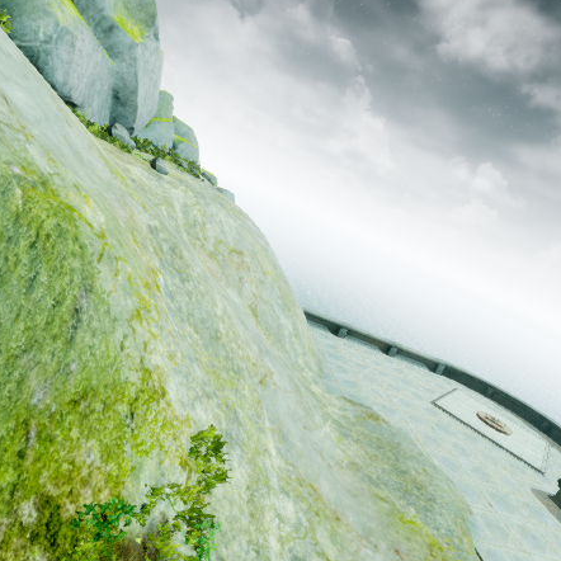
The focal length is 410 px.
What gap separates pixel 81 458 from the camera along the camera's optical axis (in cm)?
487

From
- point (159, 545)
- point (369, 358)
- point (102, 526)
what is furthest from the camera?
point (369, 358)

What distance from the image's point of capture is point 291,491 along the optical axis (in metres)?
7.87

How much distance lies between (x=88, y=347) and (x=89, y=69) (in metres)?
14.3

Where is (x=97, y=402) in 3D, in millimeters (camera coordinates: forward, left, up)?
(5165, 2324, -1586)

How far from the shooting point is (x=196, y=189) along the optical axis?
1638cm

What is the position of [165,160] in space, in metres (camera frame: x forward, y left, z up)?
(18.64, 4.96, 5.12)

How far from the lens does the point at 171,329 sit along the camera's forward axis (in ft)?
22.6

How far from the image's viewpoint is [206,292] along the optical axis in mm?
9349

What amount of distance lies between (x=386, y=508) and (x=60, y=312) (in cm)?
871

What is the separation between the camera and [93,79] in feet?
54.2

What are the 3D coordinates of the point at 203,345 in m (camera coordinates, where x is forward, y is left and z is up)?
(8.10, 1.51, -1.35)

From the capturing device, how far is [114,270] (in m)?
5.94

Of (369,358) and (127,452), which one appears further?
(369,358)

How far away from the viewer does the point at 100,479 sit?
4.96 m

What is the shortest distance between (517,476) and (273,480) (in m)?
13.5

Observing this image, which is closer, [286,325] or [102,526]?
[102,526]

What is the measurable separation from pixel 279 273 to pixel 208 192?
4.96 m

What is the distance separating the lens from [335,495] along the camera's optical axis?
28.9 ft

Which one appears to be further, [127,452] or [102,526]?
[127,452]

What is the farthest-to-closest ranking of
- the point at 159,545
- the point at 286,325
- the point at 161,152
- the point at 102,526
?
the point at 161,152, the point at 286,325, the point at 159,545, the point at 102,526

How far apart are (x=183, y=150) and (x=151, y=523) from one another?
21.6 m

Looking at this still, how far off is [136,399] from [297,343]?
11998 millimetres
